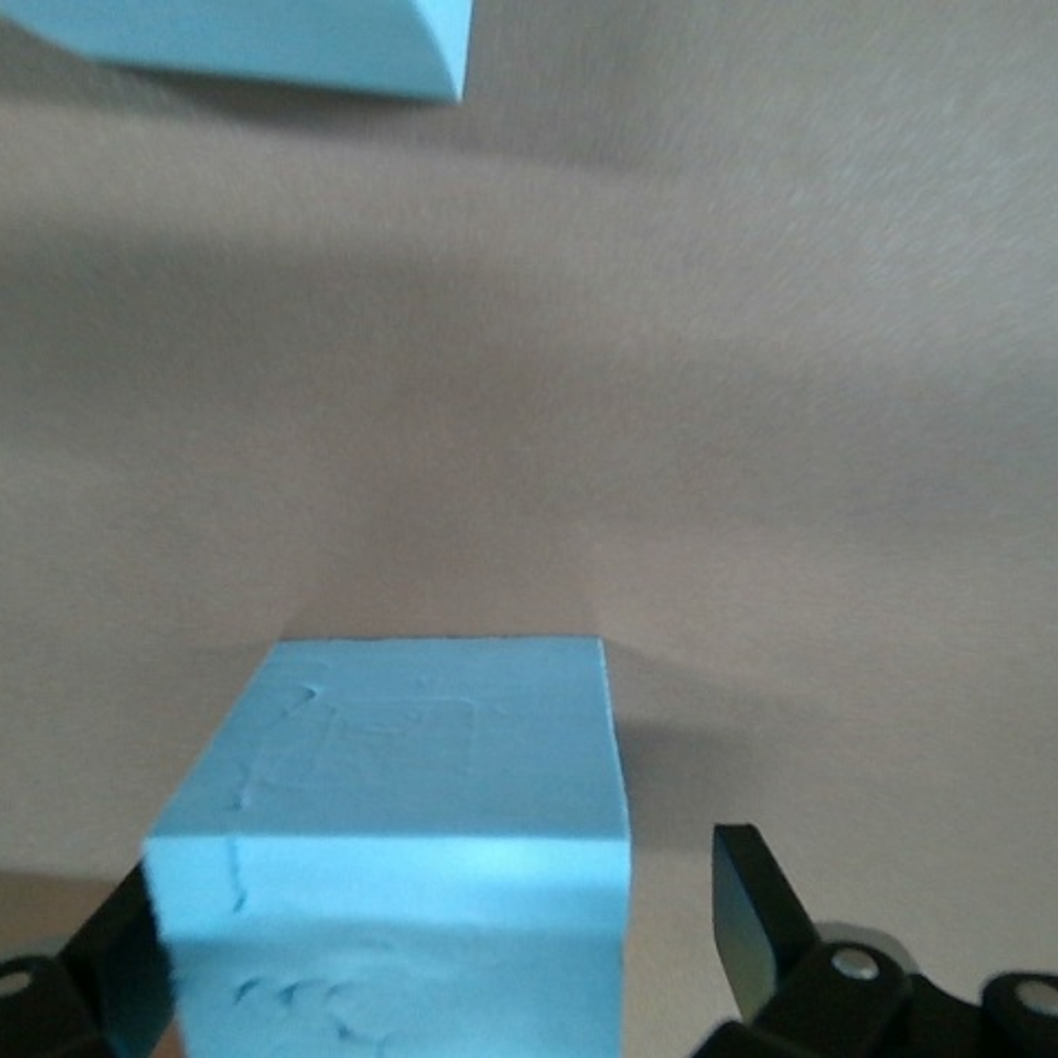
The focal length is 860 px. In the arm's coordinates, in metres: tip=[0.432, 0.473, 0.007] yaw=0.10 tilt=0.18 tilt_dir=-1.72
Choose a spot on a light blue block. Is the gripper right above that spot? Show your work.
Light blue block: at (406, 884)
Going straight down, the gripper lands at: (467, 815)
Error right in the image ≈ 0.000 m
Error up in the image ≈ 0.035 m (measured parallel to the ground, though from here the point appears below the landing spot)
Image right, in the arm's axes = (cos(yaw), sin(yaw)) = (cos(0.10), sin(0.10)) = (0.995, 0.100)
Image up, in the arm's axes = (-sin(yaw), cos(yaw)) = (-0.100, 0.995)
Move = error right × image right + error up × image up = 0.000 × (0.995, 0.100) + 0.035 × (-0.100, 0.995) = (-0.004, 0.035) m
Goal = tip + move = (0.432, 0.473) + (-0.004, 0.035) = (0.428, 0.508) m
Length of the move = √((-0.004)² + 0.035²) = 0.035 m
Lined up (within 0.02 m)? 0.035 ≥ 0.02, so no
